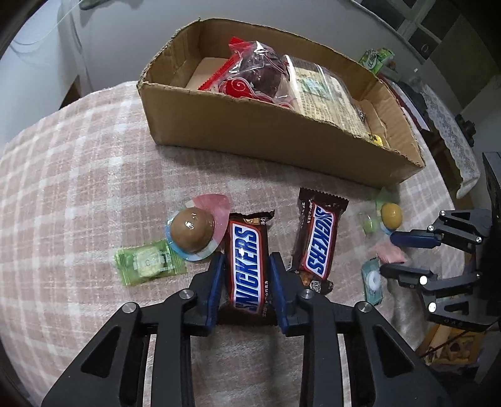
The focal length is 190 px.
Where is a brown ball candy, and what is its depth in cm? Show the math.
Position in the image: (192, 228)
Endpoints: (172, 220), (210, 239)
Size in pixels = √((210 − 172)² + (239 − 220)²) = 42 px
Real size ≈ 2.6 cm
Depth = focal length × real size ÷ size in pixels = 190 × 2.6 ÷ 42 = 11.8 cm
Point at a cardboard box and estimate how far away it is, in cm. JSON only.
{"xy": [188, 117], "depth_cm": 11.1}
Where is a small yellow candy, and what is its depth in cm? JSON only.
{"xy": [390, 211], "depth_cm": 16.0}
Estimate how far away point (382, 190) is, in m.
0.181
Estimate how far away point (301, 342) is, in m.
0.113
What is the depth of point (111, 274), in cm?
10.5
